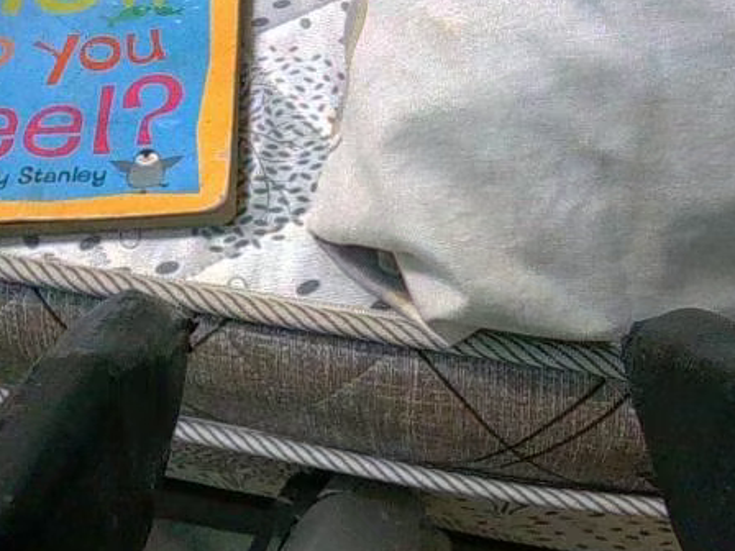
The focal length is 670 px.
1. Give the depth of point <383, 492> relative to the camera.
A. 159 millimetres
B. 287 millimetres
B
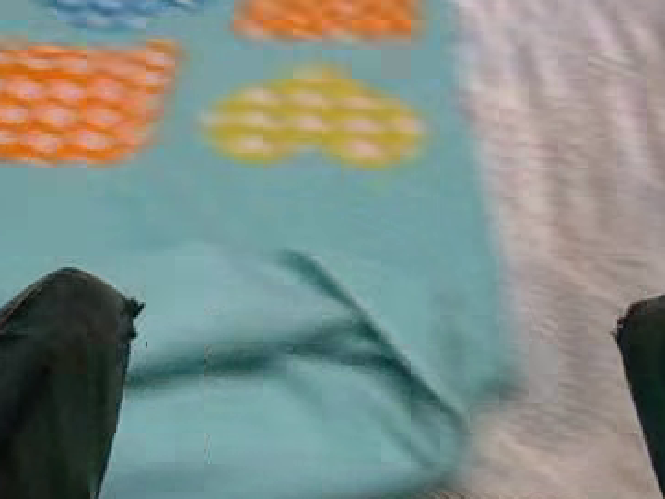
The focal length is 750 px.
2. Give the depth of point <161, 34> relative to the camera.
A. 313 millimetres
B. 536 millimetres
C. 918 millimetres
B
